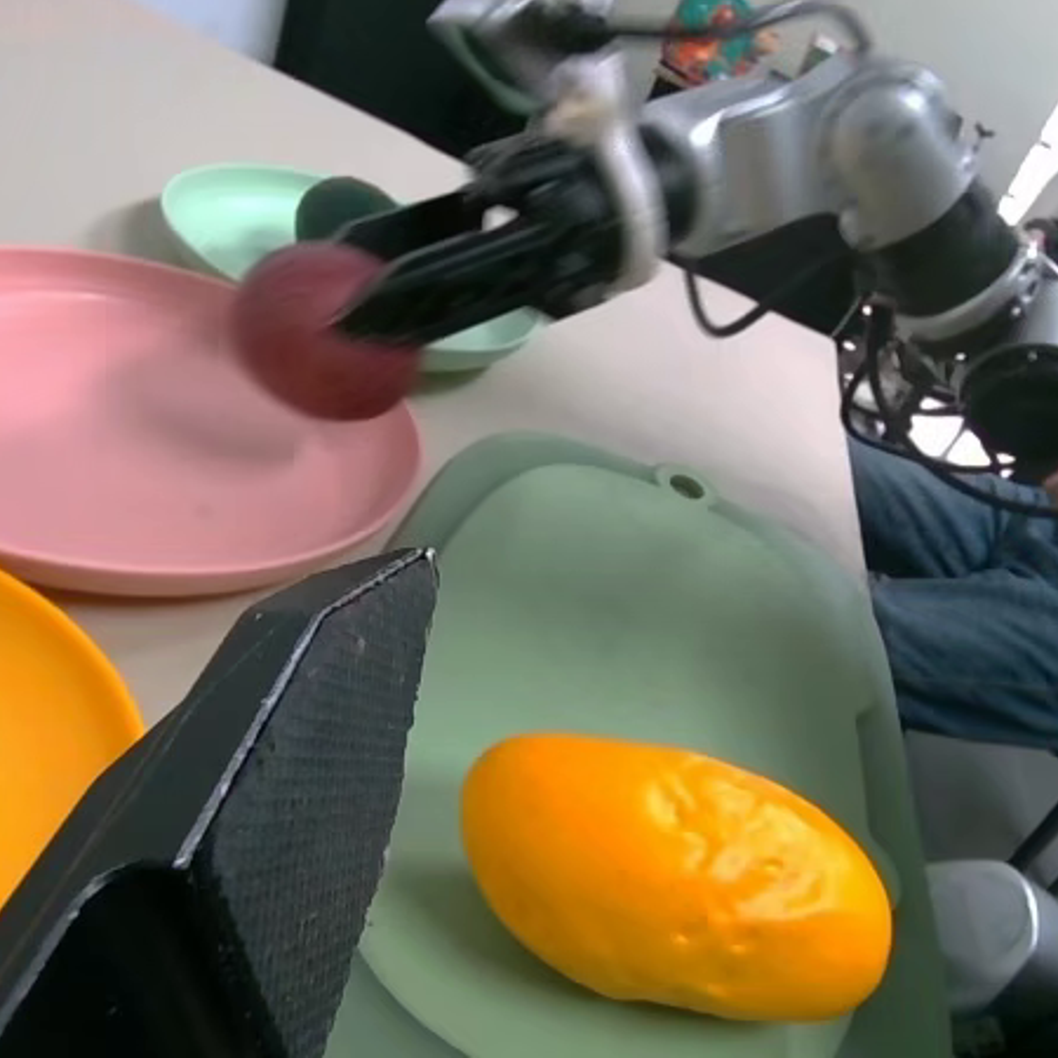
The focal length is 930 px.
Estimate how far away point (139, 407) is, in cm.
32.8
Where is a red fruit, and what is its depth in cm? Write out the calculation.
Pixel: (327, 375)
Edge pixels: (284, 249), (353, 419)
Span in the image = sqrt((353 - 284)^2 + (419 - 249)^2) = 183 px
Physical span ≈ 6.0 cm
Depth = focal length * physical span / span in the image = 930 * 6.0 / 183 = 30.5 cm
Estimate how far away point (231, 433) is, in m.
0.335
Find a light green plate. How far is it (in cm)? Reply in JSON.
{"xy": [614, 600], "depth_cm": 35.0}
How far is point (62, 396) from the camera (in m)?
0.316
